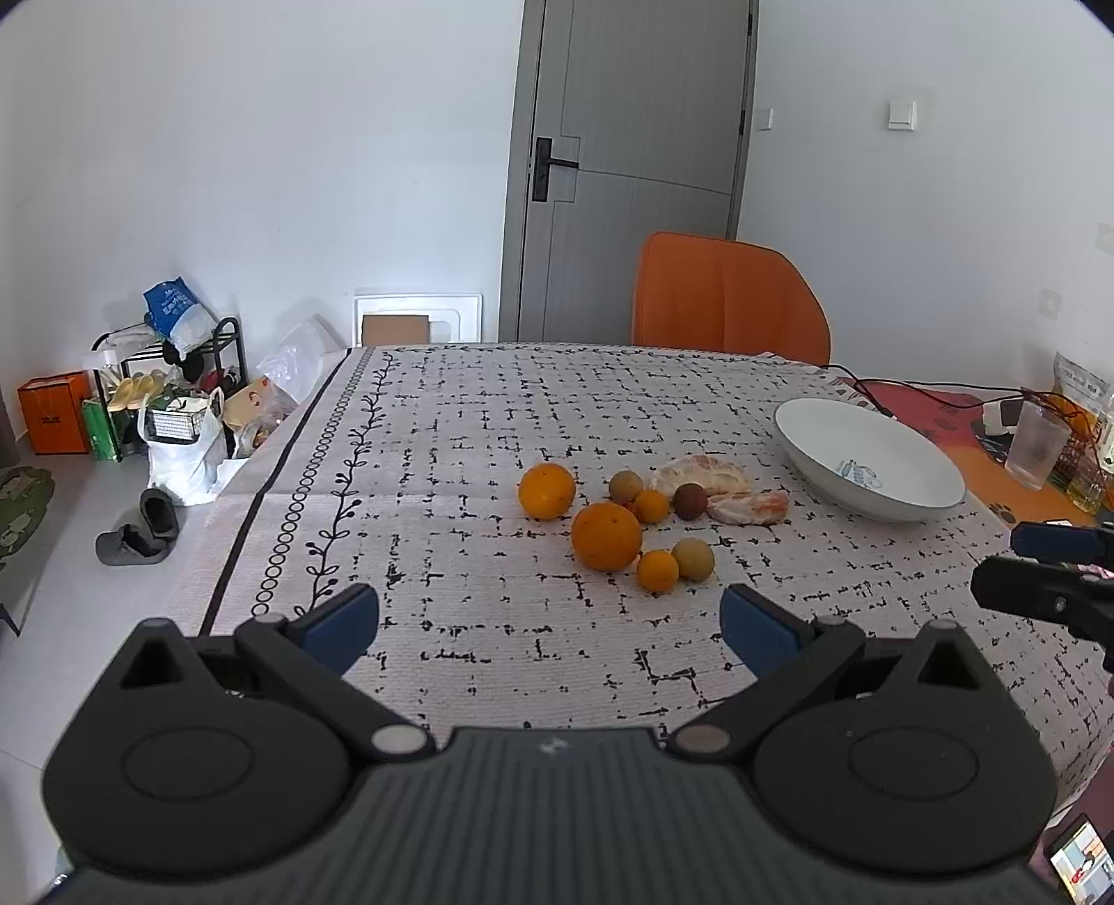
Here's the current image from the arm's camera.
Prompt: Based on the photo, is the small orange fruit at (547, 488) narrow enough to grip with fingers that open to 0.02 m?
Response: nope

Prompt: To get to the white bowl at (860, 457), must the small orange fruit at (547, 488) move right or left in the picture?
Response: right

